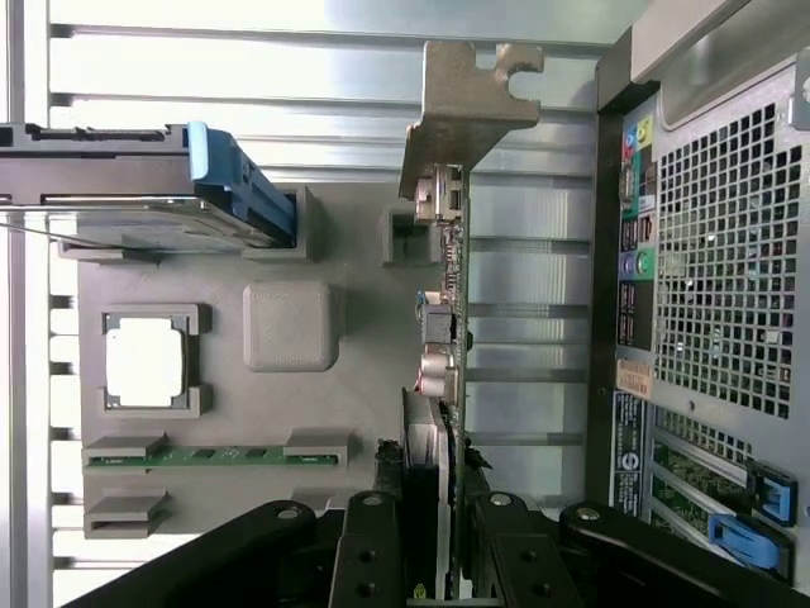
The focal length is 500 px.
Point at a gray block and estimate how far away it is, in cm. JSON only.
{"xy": [287, 316], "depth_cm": 15.6}
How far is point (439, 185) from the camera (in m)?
0.134
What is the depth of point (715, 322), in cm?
20.4
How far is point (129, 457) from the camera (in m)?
0.274
